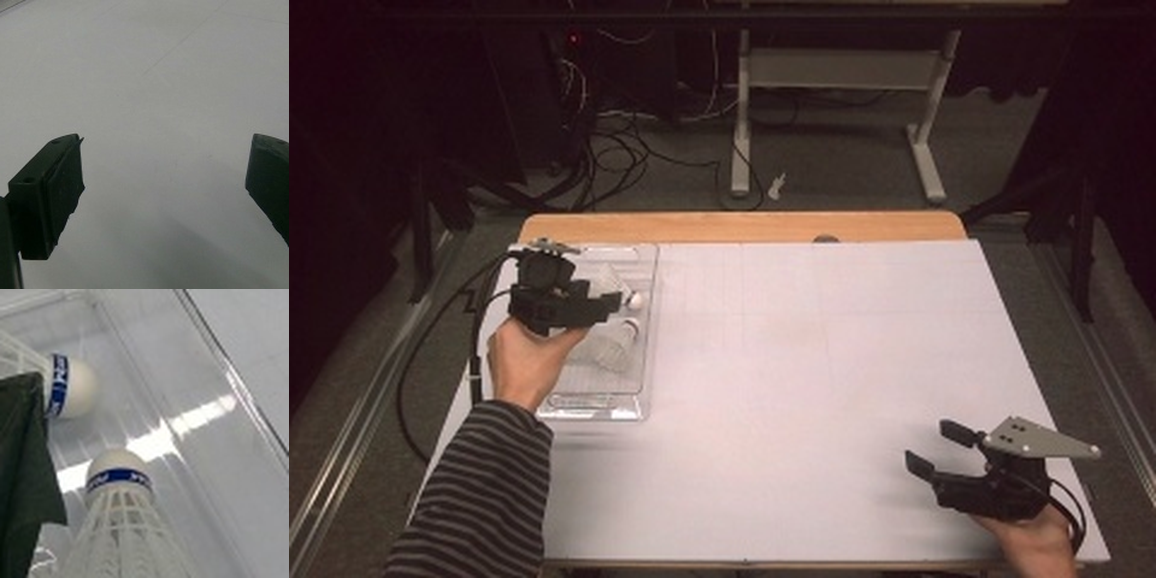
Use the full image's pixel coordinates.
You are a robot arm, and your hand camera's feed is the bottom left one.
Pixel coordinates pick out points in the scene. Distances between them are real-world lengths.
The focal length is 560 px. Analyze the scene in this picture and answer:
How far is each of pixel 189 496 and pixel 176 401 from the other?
0.048m

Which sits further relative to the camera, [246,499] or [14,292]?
[14,292]

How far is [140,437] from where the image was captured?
0.828 feet

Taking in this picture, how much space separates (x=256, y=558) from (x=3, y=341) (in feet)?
0.441

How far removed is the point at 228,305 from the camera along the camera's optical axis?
29.3 centimetres

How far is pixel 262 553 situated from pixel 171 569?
0.075m

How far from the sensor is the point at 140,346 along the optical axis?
274 mm

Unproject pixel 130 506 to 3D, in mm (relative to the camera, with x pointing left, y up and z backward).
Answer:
(5, -26, -198)

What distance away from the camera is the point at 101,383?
0.263 metres

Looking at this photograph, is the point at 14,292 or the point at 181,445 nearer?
the point at 181,445

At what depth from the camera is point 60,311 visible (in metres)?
0.279

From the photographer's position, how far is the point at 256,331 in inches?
11.29

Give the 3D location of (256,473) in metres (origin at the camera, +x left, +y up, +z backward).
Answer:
(-0.050, -0.018, -0.250)

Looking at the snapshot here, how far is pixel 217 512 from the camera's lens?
0.787 ft

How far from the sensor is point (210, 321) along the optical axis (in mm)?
287

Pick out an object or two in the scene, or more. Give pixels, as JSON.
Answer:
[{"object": "clear plastic tray", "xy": [207, 378]}]

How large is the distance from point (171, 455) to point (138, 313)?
0.079 m
